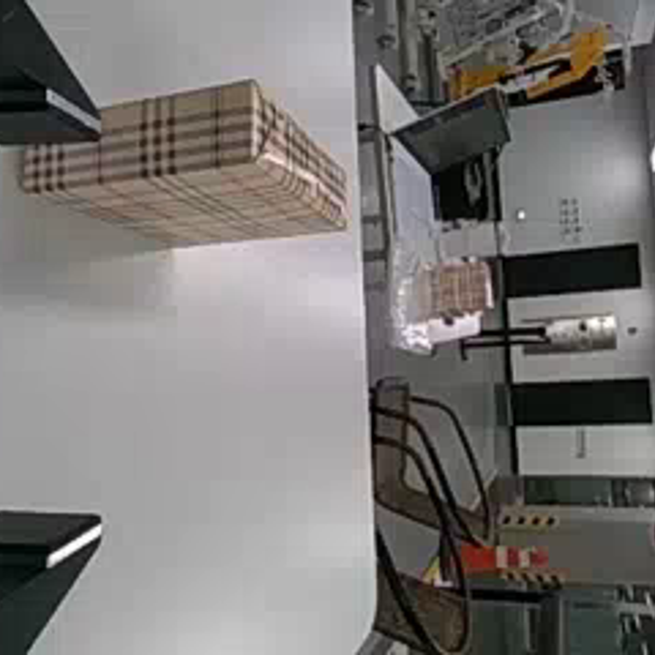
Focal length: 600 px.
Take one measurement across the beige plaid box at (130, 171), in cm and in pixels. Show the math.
True size: about 12.6 cm
Opposite edges: (22, 181), (327, 153)
Apparent size = sqrt((327 - 22)^2 + (181 - 153)^2) = 306 px
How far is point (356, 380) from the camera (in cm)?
62.4
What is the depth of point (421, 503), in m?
1.934
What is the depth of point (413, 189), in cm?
138.1
